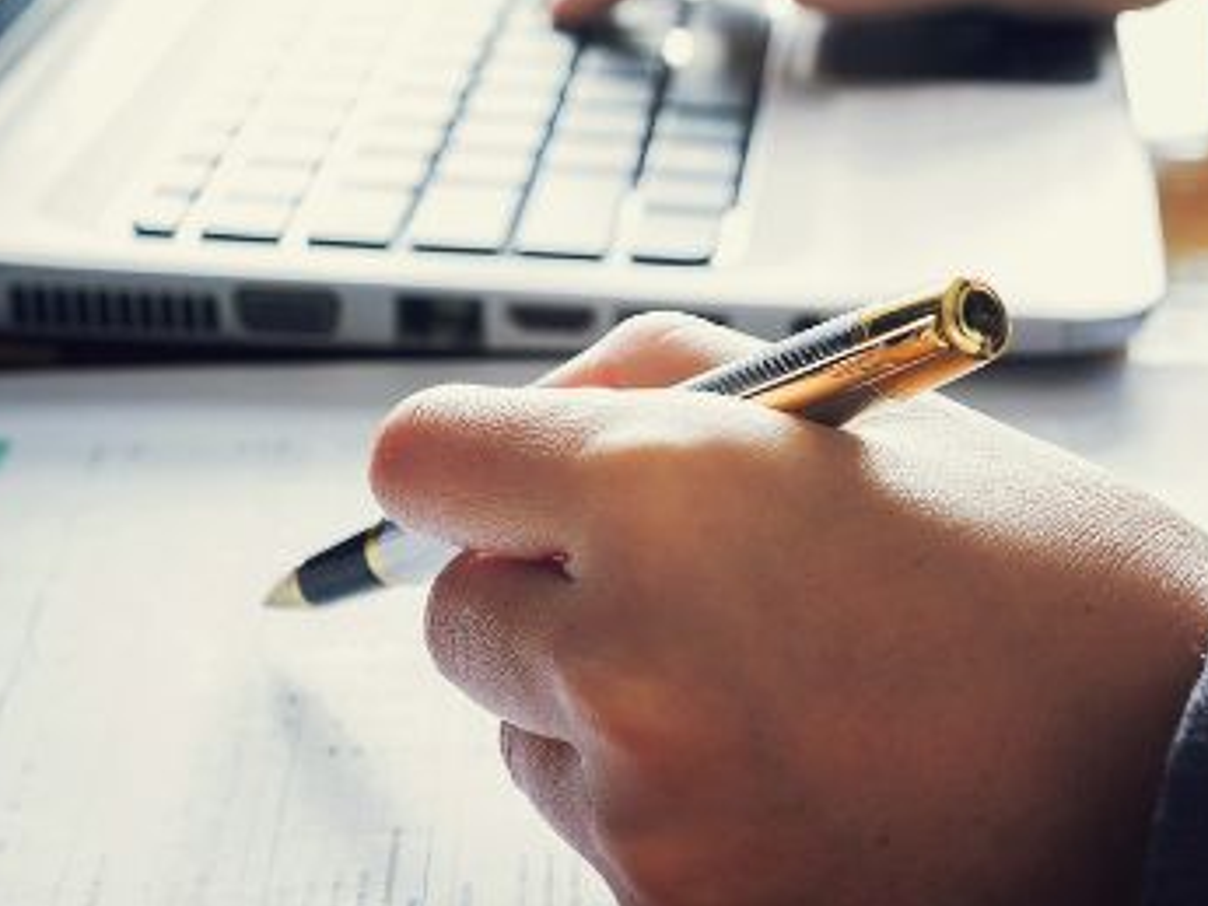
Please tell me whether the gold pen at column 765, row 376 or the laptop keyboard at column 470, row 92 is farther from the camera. the laptop keyboard
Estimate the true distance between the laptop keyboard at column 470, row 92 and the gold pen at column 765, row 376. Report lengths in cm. Looks like 20.4 centimetres.
